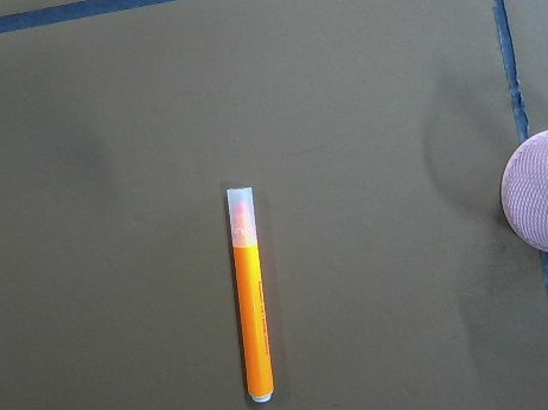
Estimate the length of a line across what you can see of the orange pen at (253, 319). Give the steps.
Real size ≈ 13.3 cm
Opposite edges: (239, 188), (262, 401)
Size in pixels = √((262 − 239)² + (401 − 188)²) = 214 px
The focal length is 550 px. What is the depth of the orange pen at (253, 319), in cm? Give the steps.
Depth = focal length × real size / size in pixels = 550 × 13.3 / 214 = 34.2 cm
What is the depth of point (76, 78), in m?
0.342
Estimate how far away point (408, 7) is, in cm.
35.9
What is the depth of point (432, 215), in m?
0.360
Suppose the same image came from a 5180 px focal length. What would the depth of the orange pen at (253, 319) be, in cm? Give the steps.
Depth = focal length × real size / size in pixels = 5180 × 13.3 / 214 = 321.9 cm
